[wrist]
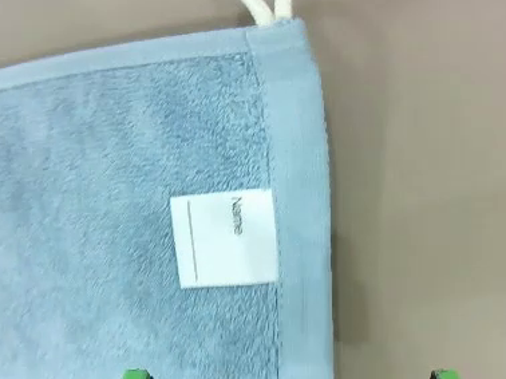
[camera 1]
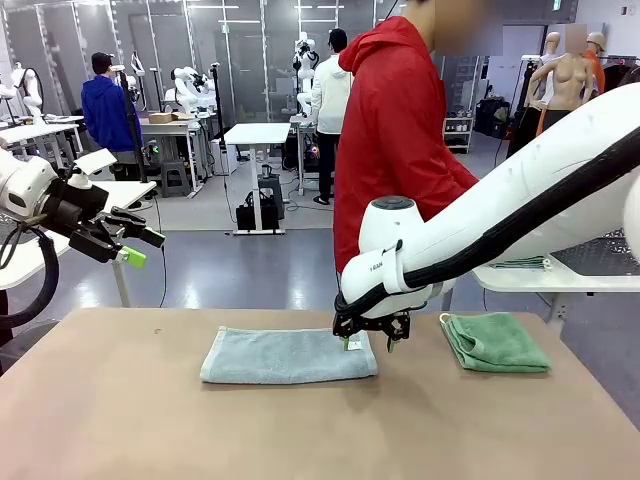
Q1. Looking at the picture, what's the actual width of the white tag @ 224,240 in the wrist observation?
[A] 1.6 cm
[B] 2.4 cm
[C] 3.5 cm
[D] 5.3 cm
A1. [C]

